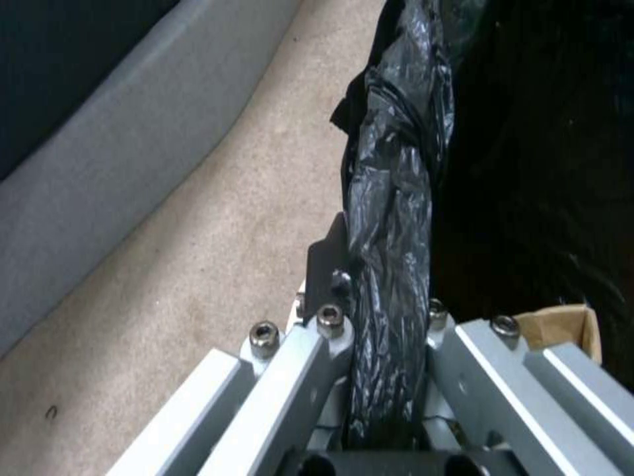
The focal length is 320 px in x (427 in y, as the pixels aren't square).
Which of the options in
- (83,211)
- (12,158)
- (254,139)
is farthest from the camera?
(254,139)

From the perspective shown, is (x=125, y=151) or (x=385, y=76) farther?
(x=125, y=151)

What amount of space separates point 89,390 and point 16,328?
165 millimetres

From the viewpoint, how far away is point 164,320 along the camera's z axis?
46.1 centimetres

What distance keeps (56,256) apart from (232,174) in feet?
0.932

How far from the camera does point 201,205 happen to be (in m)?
0.550

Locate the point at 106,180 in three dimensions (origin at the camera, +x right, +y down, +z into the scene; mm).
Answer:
(-322, -69, 486)

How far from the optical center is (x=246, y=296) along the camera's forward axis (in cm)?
44.9

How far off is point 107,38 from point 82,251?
251 millimetres

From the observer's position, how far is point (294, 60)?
0.691m

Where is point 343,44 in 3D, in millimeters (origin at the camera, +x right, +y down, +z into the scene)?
(58, -311, 673)

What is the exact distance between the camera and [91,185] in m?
0.472

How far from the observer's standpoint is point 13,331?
0.486 m

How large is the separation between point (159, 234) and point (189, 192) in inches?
3.02

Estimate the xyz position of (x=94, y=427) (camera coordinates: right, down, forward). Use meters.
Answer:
(-0.290, 0.185, 0.413)

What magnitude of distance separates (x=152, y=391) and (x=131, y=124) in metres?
0.294

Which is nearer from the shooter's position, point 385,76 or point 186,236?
point 385,76

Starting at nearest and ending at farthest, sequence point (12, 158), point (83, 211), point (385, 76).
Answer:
1. point (385, 76)
2. point (12, 158)
3. point (83, 211)

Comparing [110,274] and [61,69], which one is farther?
[110,274]

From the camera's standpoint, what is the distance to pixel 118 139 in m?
0.473

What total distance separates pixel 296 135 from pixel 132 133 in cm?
26.4

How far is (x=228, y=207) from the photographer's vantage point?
534mm

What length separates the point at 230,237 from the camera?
50.3 centimetres
